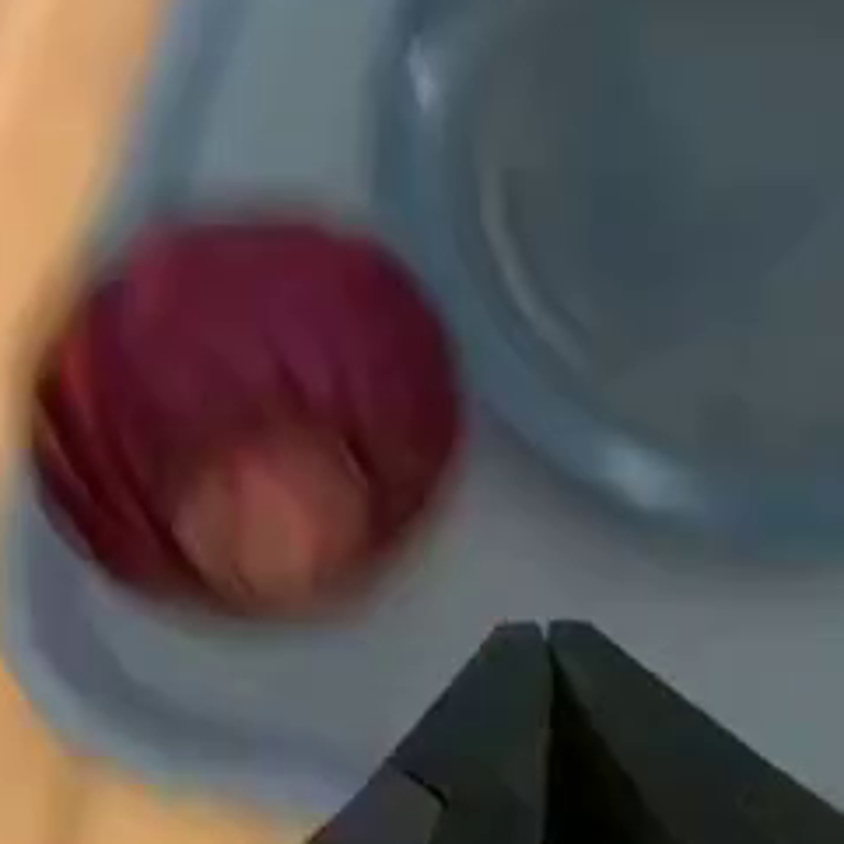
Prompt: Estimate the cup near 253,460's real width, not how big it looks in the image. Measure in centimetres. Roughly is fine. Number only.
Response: 9

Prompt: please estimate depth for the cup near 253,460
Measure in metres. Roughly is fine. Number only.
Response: 0.24

